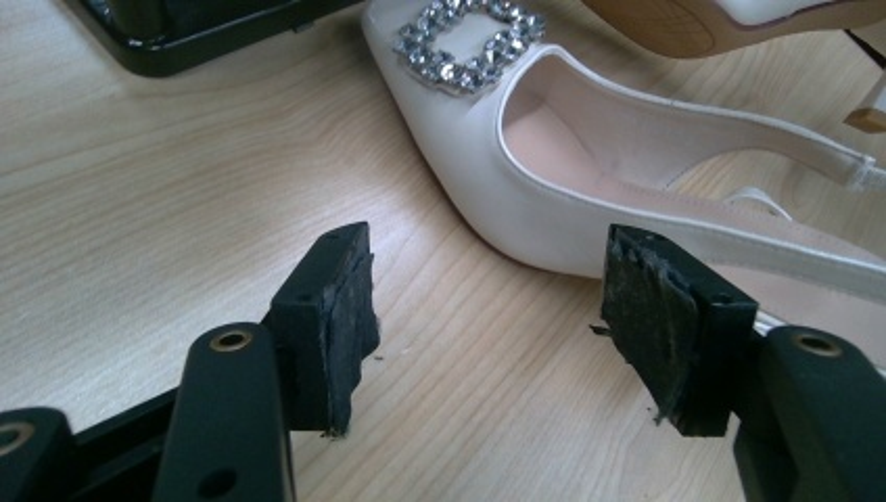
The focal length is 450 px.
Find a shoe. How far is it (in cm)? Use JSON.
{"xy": [558, 151], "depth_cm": 20.4}
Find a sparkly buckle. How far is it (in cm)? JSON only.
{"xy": [469, 78], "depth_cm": 15.8}
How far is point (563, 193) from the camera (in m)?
0.149
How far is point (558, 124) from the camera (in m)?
0.206
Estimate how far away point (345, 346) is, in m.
0.084
